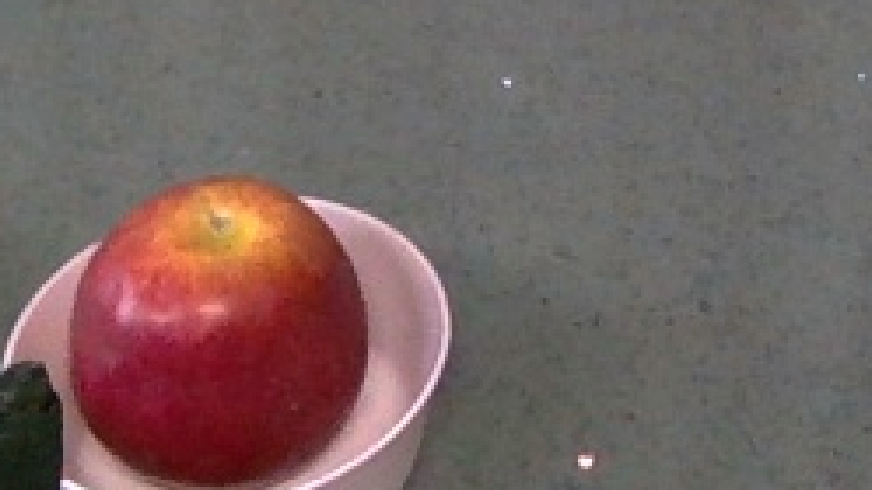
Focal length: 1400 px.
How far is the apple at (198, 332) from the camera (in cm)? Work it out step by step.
True span ≈ 7.6 cm
Edges: (71, 332), (365, 332)
Span in pixels = 365 − 71 = 294 px
Distance = focal length × true span / span in pixels = 1400 × 7.6 / 294 = 36.2 cm
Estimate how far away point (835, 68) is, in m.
0.58
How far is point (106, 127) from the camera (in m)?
0.54
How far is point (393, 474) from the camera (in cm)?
37.5
